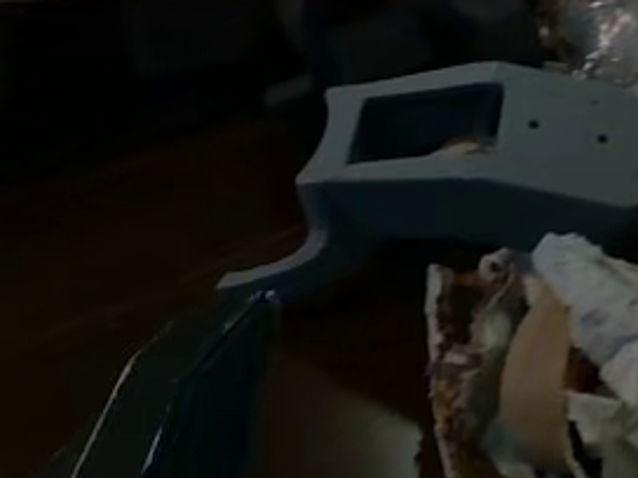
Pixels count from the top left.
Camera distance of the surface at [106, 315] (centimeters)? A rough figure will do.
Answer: 29 centimeters.
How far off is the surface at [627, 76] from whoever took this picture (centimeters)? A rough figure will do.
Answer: 31 centimeters.
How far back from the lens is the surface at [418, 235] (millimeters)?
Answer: 280 millimeters.
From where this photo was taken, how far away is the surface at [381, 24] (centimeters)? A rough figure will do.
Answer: 31 centimeters.
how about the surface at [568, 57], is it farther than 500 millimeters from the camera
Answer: Nope.
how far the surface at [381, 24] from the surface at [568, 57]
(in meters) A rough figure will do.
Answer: 0.07 meters.
